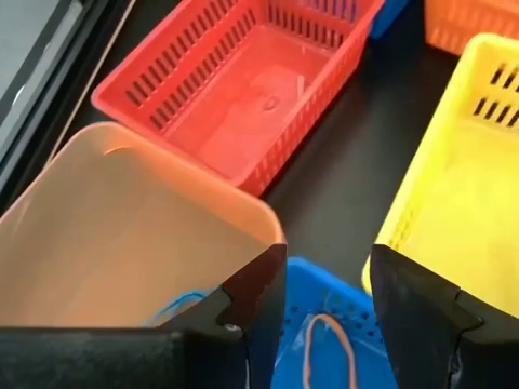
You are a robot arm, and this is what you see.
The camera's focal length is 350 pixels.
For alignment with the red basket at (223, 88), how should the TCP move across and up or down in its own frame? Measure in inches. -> The in-plane displacement from the gripper axis to the red basket at (223, 88) amounts to 2.7 in to the left and 1.7 in up.
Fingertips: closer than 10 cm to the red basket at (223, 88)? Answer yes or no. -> no
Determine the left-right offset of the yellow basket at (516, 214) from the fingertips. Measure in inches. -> Lining my fingers up with the yellow basket at (516, 214) takes a sideways move of 4.5 in to the right.
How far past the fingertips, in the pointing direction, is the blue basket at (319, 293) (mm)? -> In the pointing direction, the distance still to close between the jaws and the blue basket at (319, 293) is 41 mm.
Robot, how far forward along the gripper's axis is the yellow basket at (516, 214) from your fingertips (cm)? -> The fingertips would draw even with the yellow basket at (516, 214) after a forward move of 8.9 cm.
